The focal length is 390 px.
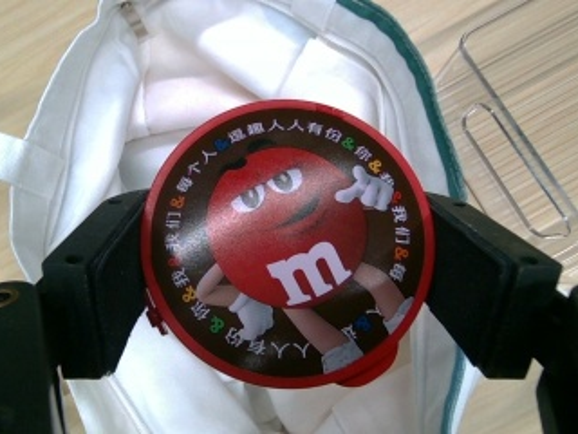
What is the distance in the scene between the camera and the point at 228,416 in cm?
20.7

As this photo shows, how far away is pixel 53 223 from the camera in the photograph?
0.216m

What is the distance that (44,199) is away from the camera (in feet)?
0.680

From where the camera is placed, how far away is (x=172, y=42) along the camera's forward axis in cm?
27.3

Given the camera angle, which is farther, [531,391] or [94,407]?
[531,391]

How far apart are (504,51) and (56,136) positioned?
312mm

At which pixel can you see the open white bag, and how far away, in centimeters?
[235,73], 25.3 centimeters

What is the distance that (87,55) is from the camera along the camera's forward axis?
218 millimetres

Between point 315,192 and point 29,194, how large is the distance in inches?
7.32

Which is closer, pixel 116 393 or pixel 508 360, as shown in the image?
pixel 508 360

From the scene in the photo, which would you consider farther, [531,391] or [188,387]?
[531,391]

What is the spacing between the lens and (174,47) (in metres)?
0.276

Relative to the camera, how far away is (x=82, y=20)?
0.302m

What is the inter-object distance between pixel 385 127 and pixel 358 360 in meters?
0.185

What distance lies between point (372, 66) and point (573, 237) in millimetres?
184

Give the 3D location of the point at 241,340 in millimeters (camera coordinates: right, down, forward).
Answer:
(-9, 23, 74)

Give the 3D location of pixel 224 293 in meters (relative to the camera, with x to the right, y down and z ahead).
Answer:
(-0.013, 0.015, 0.075)

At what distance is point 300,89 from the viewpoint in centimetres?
24.4

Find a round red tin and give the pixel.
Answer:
[288,243]
